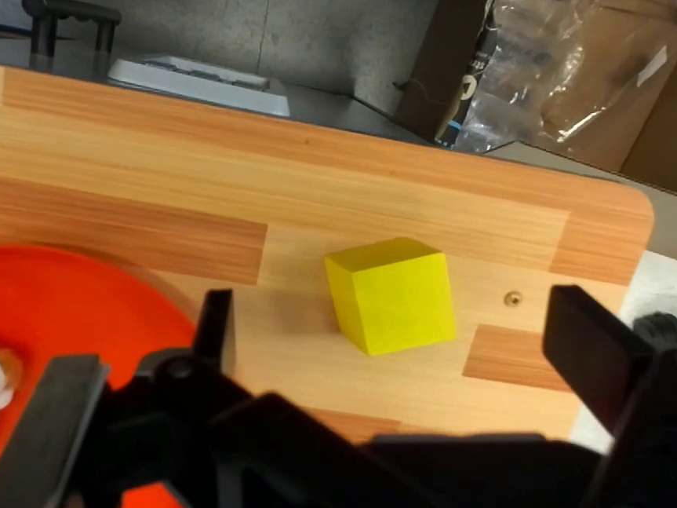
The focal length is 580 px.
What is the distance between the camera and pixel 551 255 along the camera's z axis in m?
0.283

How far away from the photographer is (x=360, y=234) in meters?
0.270

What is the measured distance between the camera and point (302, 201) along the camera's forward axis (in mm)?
261

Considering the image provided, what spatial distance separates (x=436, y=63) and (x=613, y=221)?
444 mm

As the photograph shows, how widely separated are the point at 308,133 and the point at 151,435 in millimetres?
167

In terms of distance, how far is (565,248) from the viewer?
0.927ft

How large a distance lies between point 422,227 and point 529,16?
0.598 meters

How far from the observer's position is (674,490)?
8.0 centimetres

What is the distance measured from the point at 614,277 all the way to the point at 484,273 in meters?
0.063

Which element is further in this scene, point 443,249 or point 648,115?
point 648,115

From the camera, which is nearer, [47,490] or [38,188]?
[47,490]

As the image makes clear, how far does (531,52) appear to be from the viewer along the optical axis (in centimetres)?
76.8

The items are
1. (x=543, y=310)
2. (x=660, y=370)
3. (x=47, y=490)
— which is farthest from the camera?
(x=543, y=310)

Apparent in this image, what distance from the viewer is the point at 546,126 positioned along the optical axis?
80.1 cm

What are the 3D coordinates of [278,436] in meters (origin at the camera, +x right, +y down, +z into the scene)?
(-0.009, 0.028, 0.088)

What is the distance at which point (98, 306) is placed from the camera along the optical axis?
262 mm

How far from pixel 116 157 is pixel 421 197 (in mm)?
137

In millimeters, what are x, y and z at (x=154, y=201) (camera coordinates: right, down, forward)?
(-83, -24, 253)

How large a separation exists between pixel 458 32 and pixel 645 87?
0.322m

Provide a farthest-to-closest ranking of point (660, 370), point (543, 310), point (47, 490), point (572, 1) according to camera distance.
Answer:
point (572, 1), point (543, 310), point (660, 370), point (47, 490)

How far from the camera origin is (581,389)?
0.149 m

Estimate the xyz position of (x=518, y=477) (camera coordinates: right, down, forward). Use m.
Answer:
(0.027, 0.034, 0.091)
